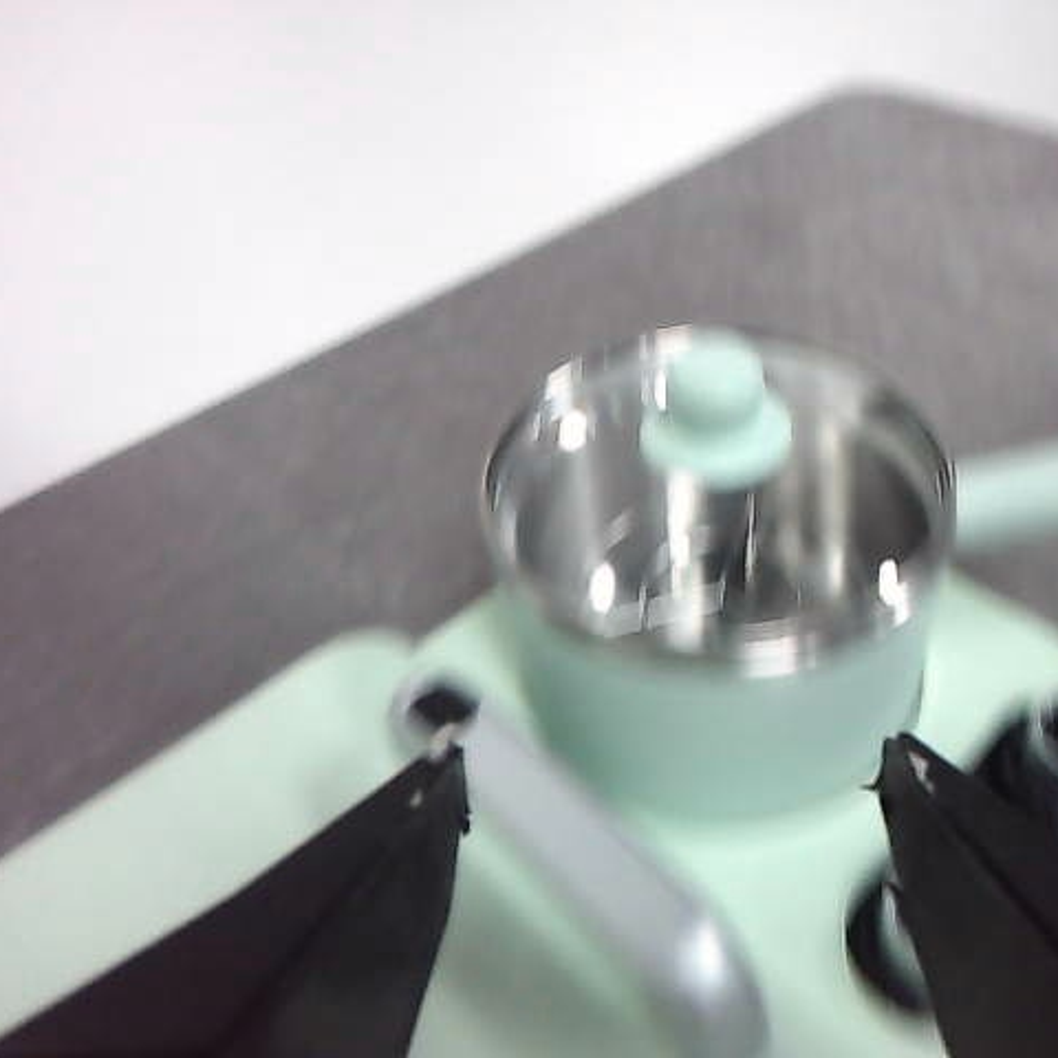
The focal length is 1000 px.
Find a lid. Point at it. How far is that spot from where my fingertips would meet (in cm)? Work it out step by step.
Where the fingertips would meet: at (681, 770), depth ~ 12.3 cm
Lid: at (697, 461), depth ~ 31.3 cm
Forward = object depth - fingertip depth = 31.3 - 12.3 = 19.0 cm
Right of the fingertips ~ 0.7 cm
Down from the fingertips ~ -5.1 cm
Total distance = sqrt(forward**2 + right**2 + down**2) = sqrt(19.0**2 + 0.7**2 + (-5.1)**2) = 19.7 cm
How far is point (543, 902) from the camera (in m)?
0.29
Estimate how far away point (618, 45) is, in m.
0.75
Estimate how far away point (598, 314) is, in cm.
69.7
